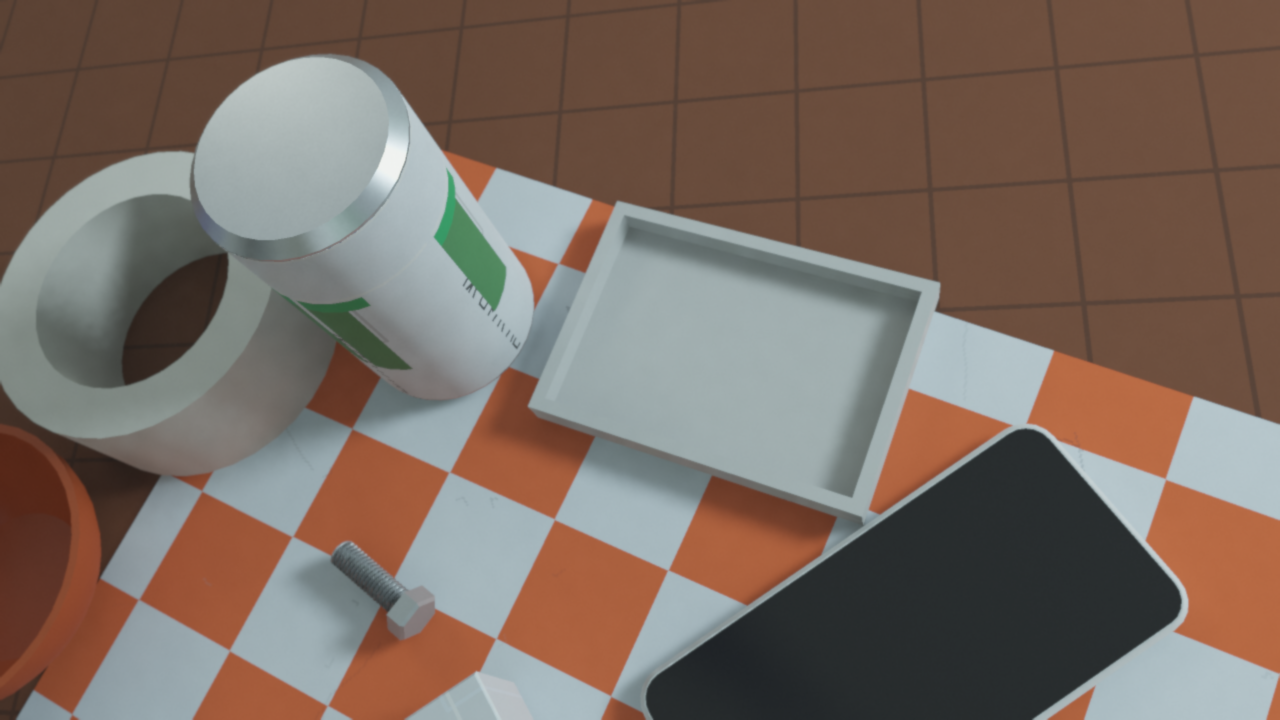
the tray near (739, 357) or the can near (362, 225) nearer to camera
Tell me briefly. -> Going with the can.
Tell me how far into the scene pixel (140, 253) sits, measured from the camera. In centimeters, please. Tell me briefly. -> 42.9 cm or so.
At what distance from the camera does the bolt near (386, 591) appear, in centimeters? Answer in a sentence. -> I'd estimate 36.4 cm.
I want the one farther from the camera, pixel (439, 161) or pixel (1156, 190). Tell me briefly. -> pixel (1156, 190)
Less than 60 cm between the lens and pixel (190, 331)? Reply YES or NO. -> YES
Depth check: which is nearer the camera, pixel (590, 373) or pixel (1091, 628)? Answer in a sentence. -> Pixel (1091, 628) is closer to the camera.
